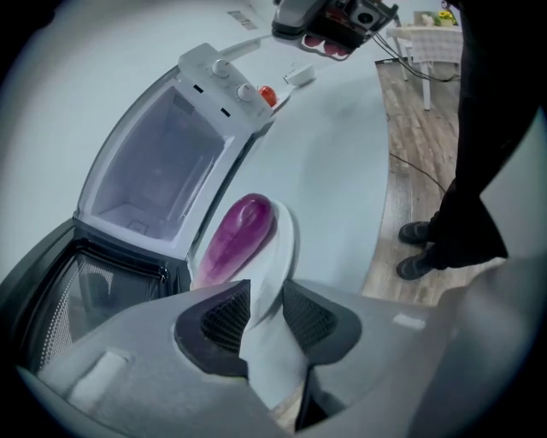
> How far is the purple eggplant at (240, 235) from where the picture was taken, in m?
Depth: 0.131 meters.
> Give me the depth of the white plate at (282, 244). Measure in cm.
That's 12.6 centimeters.
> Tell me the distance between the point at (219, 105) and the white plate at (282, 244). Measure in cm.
Estimated: 31.4 centimeters.
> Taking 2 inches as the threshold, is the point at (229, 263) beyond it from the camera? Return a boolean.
True
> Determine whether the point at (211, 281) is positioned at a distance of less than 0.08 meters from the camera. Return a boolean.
False
